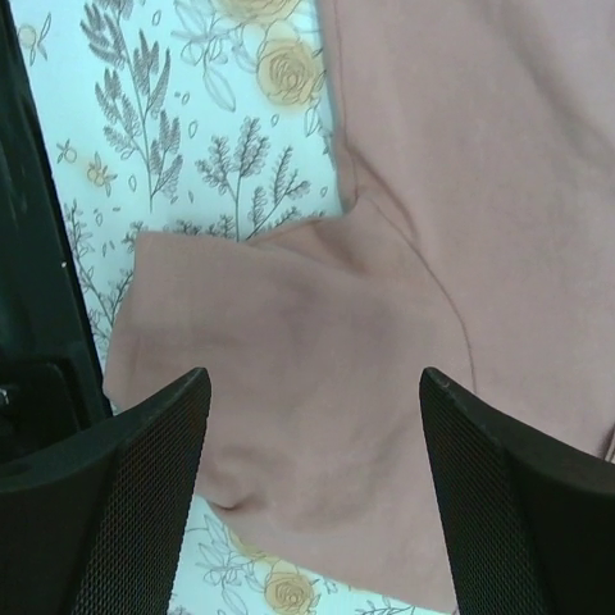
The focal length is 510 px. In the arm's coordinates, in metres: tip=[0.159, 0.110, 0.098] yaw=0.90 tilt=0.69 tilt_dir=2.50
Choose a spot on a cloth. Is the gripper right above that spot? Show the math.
Cloth: at (510, 133)
Spot straight below the gripper: (321, 320)
Offset right in the image ≈ 0.081 m
Offset up in the image ≈ 0.082 m
Image right, in the arm's axes = (cos(yaw), sin(yaw)) = (cos(0.90), sin(0.90)) = (0.622, 0.783)
Image up, in the arm's axes = (-sin(yaw), cos(yaw)) = (-0.783, 0.622)
Move = offset right × image right + offset up × image up = 0.081 × (0.622, 0.783) + 0.082 × (-0.783, 0.622) = (-0.014, 0.114) m
Goal = tip + move = (0.159, 0.110) + (-0.014, 0.114) = (0.145, 0.224) m
Distance to move = √((-0.014)² + 0.114²) = 0.115 m
Lined up (within 0.02 m)? 0.115 ≥ 0.02, so no
